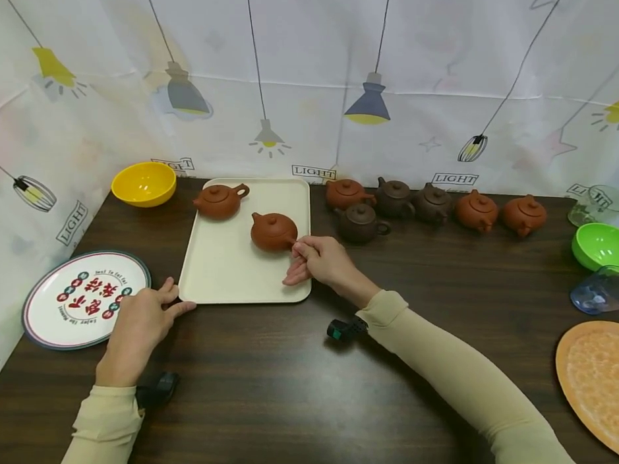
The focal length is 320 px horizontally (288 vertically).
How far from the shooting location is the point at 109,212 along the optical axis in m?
0.693

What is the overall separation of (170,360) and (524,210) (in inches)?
26.04

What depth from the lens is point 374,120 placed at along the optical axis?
0.534 metres

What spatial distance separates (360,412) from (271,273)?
0.270 meters

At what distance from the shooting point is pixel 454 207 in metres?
0.619

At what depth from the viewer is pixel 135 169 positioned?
2.216ft

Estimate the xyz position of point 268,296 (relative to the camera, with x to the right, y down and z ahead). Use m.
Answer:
(-0.066, 0.117, 0.536)

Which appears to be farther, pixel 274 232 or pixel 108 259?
pixel 108 259

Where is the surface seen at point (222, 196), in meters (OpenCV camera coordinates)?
(-0.161, -0.073, 0.617)

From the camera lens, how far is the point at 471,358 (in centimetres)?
35.5

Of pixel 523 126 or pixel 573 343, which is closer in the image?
pixel 573 343

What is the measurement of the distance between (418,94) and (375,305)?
13.94 inches

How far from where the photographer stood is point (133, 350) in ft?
1.289

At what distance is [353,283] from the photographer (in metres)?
0.449

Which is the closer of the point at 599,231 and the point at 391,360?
the point at 391,360

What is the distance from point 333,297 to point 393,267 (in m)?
0.128

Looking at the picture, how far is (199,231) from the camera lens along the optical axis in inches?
24.64

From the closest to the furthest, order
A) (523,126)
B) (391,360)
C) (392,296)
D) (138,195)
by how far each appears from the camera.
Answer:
(392,296)
(391,360)
(523,126)
(138,195)

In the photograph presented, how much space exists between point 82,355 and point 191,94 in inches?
19.12

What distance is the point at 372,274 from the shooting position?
0.572 meters

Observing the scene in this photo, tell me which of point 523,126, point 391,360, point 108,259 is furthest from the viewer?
point 108,259

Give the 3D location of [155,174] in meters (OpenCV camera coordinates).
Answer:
(-0.311, -0.130, 0.681)

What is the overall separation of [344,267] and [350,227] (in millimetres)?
142
